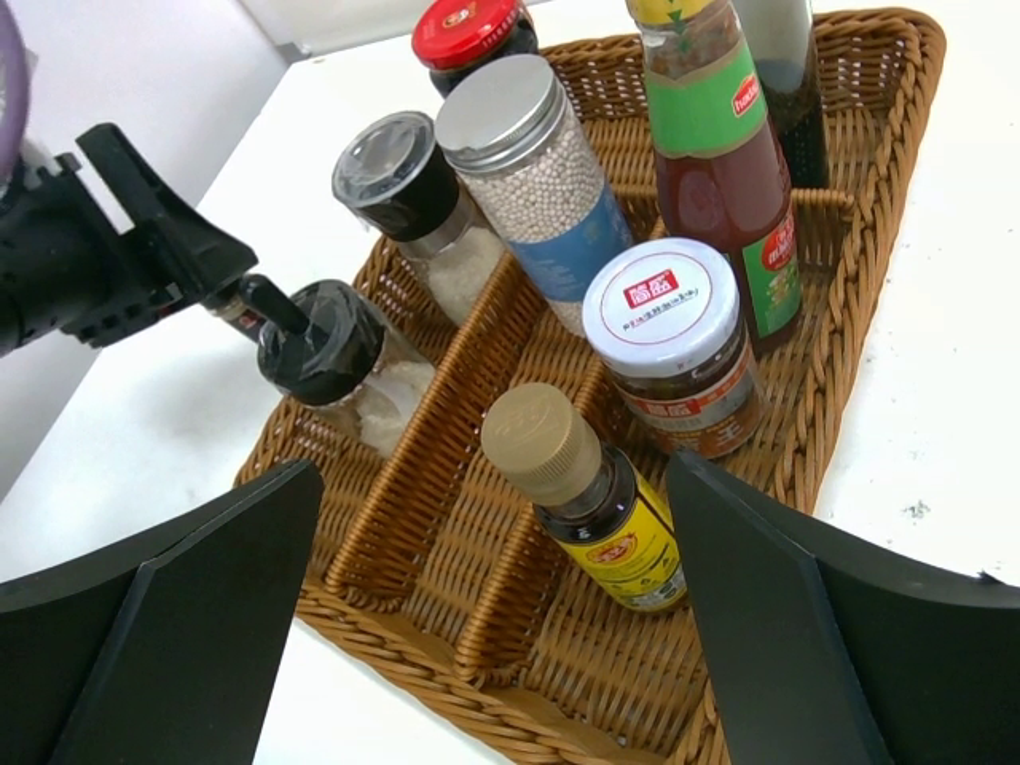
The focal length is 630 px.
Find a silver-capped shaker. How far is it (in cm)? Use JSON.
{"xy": [534, 168], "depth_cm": 26.4}
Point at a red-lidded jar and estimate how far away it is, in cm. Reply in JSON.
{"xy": [474, 32], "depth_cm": 33.2}
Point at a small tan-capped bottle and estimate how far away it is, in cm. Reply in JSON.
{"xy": [582, 496], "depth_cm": 18.6}
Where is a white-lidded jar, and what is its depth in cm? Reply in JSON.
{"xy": [678, 341], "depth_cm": 23.3}
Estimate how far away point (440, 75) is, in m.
0.35
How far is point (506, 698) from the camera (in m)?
0.25
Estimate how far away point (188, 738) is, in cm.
8.9
